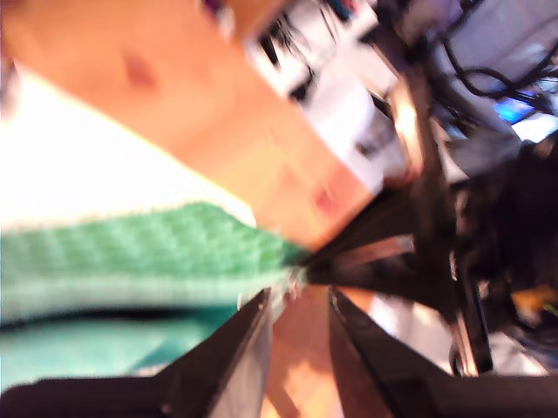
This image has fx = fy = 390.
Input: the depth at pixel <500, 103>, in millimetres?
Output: approximately 1859 millimetres
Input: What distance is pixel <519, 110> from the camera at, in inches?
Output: approximately 72.9 inches
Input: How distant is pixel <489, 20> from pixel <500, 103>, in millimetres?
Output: approximately 369 millimetres
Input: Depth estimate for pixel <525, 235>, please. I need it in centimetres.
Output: approximately 18.8 centimetres
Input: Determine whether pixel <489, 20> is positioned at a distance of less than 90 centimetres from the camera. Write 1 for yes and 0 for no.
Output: 0
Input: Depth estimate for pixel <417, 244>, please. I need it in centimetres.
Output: approximately 20.0 centimetres
